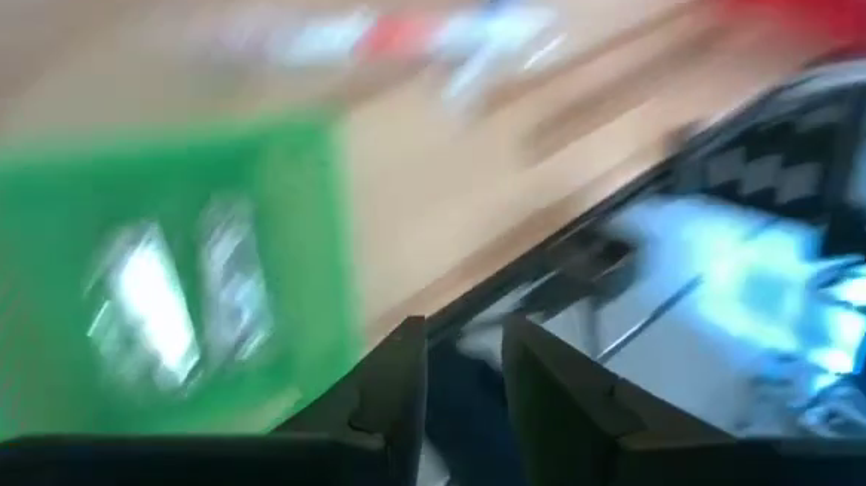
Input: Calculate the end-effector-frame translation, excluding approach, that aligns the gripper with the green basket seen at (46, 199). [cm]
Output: Adjust 14.2 cm left and 1.6 cm up.
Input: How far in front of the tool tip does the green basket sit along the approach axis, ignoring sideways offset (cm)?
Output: About 6.3 cm, forward only.
